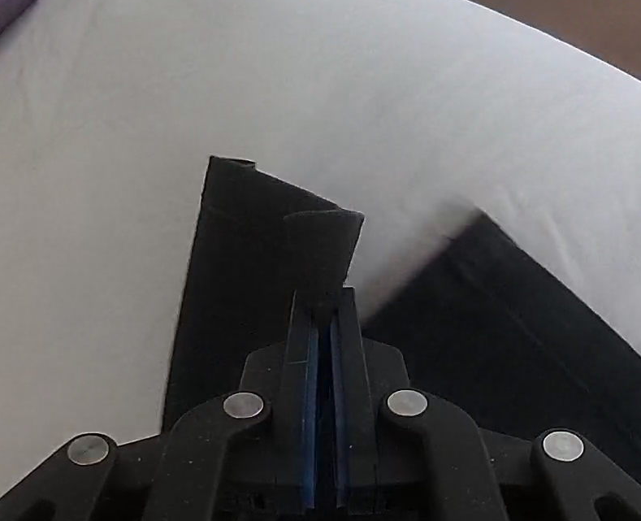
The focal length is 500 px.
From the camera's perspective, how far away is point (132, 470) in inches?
2.72

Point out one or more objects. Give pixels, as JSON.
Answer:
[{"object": "pant leg", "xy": [321, 245]}]

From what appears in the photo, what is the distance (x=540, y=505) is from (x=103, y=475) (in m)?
0.063

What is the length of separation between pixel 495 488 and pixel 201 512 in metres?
0.038

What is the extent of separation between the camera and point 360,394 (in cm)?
8.7

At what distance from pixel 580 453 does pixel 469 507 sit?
0.89 inches

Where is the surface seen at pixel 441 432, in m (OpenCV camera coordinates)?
(0.018, 0.027, 0.073)

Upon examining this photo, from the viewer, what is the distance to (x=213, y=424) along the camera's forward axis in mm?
76

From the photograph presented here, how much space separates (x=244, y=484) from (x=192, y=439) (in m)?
0.010

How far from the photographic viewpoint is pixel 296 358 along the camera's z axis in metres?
0.097

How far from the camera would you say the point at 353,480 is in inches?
2.75

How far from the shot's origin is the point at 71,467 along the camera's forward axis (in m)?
0.064

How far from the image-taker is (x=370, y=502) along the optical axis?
7.0cm

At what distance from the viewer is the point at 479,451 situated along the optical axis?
6.8 centimetres

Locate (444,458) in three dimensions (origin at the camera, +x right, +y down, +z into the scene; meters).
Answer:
(0.018, 0.029, 0.067)
